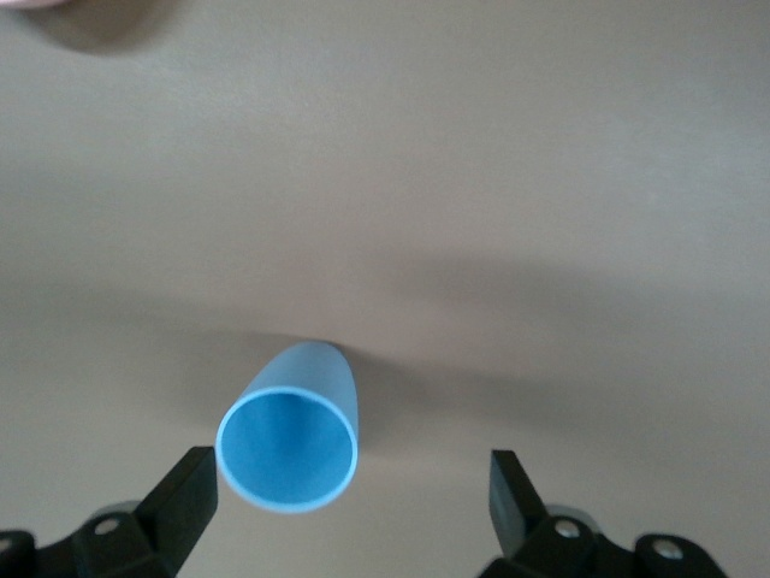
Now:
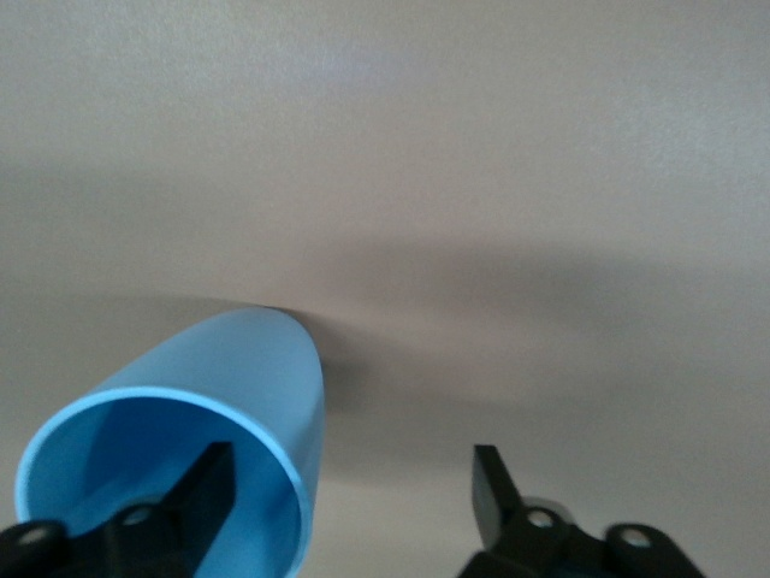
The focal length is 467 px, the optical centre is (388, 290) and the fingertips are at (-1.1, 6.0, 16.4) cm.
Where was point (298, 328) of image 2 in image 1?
[342, 357]
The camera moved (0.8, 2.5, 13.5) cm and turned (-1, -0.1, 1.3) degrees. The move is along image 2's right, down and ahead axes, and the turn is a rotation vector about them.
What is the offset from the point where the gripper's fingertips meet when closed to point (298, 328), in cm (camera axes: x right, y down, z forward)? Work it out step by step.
Match in image 1: (342, 357)
Lens distortion: small
Corrected for the turn = (342, 357) rotated by (1, 0.1, -1.3) degrees = (344, 350)
Shift in x = 344 - 298 = 46 px
Pixels from centre = 344 - 388 = -44 px
Depth = (focal length × move right - pixels from centre × move ahead) / shift = (467 × 0.8 - (-44) × 13.5) / 46 = (373.6 - (-594)) / 46 = 967.6 / 46 = 21.0 cm
Right of the camera = (x - centre x) × depth / focal length = (298 - 388) × 21.0 / 467 = -4.0 cm
Down from the camera = (y - centre y) × depth / focal length = (328 - 290) × 21.0 / 467 = 1.7 cm
Offset = (right, down, depth) - fingertips = (-4.0, 1.7, 21.0) - (-1.1, 6.0, 16.4) = (-2.9, -4.3, 4.6) cm
Is that point where the fingertips would close? no
